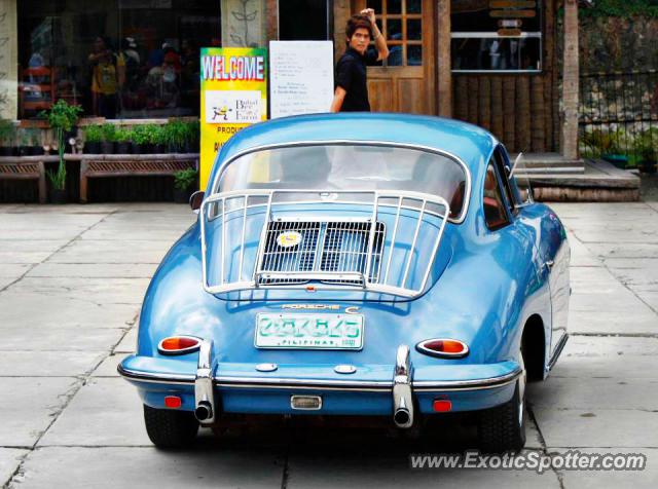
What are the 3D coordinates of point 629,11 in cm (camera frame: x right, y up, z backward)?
(518, 401, -2430)

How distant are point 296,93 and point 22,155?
3.56m

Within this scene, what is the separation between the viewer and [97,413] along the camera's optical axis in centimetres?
724

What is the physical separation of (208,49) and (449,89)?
3064mm

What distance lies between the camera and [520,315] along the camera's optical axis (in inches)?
250

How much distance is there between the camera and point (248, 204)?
270 inches

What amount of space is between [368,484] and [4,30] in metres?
12.7

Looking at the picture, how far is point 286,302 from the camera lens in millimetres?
6102

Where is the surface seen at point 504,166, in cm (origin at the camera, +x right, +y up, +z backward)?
(96, 42, -770)

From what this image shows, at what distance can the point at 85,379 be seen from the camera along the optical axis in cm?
801

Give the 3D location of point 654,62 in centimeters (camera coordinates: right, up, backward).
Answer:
(561, 315, -2433)

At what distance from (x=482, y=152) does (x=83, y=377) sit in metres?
2.64

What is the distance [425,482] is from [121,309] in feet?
15.4

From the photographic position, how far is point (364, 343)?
5.95 meters

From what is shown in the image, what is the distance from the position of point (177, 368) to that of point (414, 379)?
1014 millimetres

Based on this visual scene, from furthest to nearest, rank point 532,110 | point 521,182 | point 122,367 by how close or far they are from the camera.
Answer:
point 532,110
point 521,182
point 122,367

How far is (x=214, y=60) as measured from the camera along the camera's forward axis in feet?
53.0

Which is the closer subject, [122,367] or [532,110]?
[122,367]

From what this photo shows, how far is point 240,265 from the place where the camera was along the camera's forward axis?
638cm

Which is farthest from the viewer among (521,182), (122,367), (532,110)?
(532,110)

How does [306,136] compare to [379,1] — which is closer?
[306,136]

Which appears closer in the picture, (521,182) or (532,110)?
(521,182)

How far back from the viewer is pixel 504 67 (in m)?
19.2
